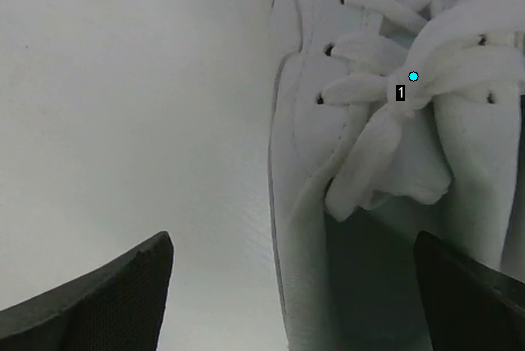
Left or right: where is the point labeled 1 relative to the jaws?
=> right
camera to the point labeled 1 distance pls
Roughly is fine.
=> 9 cm
